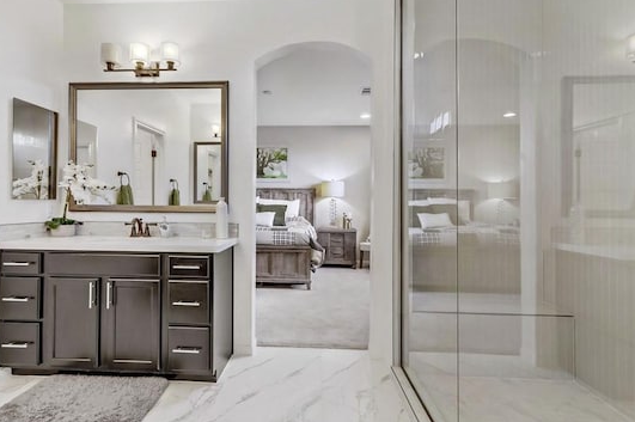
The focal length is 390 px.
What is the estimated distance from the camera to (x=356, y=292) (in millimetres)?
5122

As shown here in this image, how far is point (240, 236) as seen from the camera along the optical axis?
300 cm

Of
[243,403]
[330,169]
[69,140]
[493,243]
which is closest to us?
[493,243]

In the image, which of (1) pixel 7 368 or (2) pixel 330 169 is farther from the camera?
(2) pixel 330 169

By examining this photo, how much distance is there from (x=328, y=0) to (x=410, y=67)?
1026 millimetres

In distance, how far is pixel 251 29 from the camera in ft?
9.90

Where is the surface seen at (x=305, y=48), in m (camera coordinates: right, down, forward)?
(-0.10, -1.30, 3.14)

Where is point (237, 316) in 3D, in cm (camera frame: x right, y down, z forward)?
(-62, 81, 298)

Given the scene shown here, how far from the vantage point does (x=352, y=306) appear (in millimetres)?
4410

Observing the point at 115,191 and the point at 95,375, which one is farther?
the point at 115,191

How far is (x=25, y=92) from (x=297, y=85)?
3.24m

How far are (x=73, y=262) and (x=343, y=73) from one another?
3610 mm

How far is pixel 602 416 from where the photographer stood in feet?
2.73

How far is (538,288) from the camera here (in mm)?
1125

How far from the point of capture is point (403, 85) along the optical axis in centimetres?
265

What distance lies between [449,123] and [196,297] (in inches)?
68.4

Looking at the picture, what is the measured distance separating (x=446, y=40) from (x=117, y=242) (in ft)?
7.56

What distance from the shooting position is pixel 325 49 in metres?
3.20

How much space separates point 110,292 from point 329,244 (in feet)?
16.0

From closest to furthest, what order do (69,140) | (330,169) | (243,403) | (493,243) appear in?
1. (493,243)
2. (243,403)
3. (69,140)
4. (330,169)

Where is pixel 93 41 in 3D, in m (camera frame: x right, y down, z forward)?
(-1.78, -1.35, 3.01)

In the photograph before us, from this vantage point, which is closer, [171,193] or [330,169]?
[171,193]

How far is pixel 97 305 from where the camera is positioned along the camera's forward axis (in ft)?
7.81
